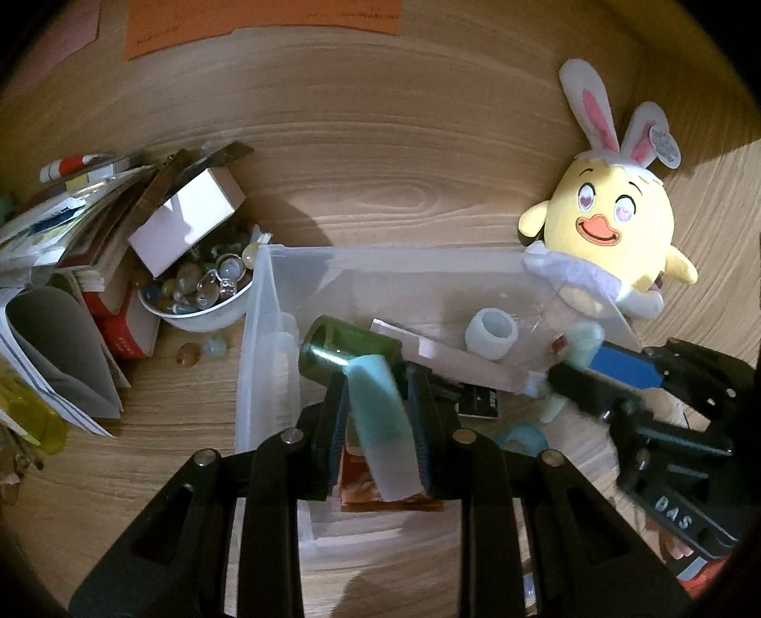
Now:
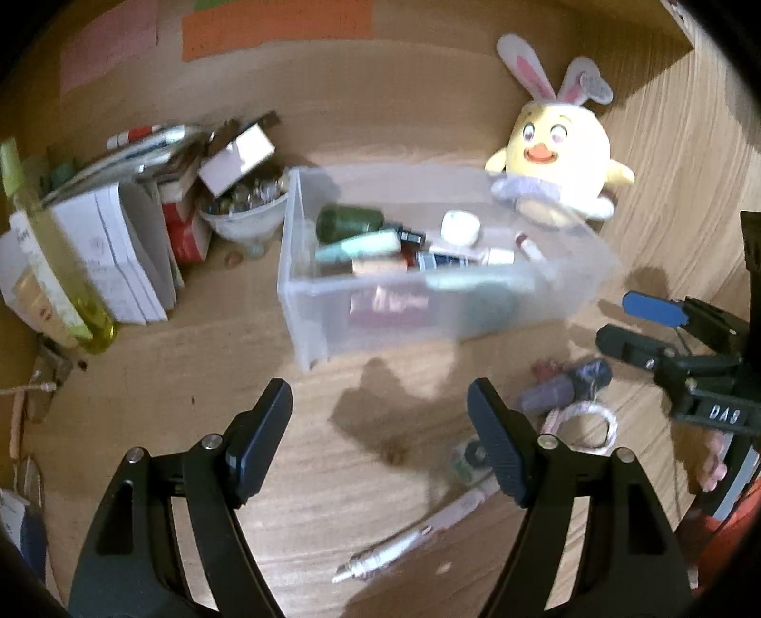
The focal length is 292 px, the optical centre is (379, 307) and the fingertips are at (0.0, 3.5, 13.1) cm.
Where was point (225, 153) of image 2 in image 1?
[163, 216]
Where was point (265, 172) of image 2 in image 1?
[227, 235]
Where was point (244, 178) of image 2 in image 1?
[195, 247]
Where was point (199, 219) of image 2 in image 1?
[138, 304]
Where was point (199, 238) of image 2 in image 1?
[140, 331]
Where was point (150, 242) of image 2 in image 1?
[73, 350]
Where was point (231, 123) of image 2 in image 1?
[177, 161]
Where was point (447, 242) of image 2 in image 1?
[470, 353]
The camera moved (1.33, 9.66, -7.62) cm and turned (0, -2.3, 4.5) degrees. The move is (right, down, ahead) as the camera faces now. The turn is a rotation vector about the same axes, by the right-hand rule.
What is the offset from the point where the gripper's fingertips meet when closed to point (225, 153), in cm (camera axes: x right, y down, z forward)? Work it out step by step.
Match in image 1: (163, 216)
Lens distortion: too large to triangulate
Depth ≈ 21.5 cm
Right of the camera ≈ -14.3 cm
Down from the camera ≈ -14.2 cm
Offset = (right, down, depth) - fingertips = (-14.3, -14.2, 21.5) - (0.0, 3.5, 13.1) = (-14.3, -17.7, 8.4) cm
Between the fingers? no
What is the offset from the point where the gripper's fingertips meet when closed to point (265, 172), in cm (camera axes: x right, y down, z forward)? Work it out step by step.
Match in image 1: (227, 235)
Lens distortion: too large to triangulate
Depth ≈ 27.0 cm
Right of the camera ≈ -12.1 cm
Down from the camera ≈ -14.3 cm
Offset = (right, down, depth) - fingertips = (-12.1, -14.3, 27.0) - (0.0, 3.5, 13.1) = (-12.1, -17.8, 13.9) cm
Between the fingers? no
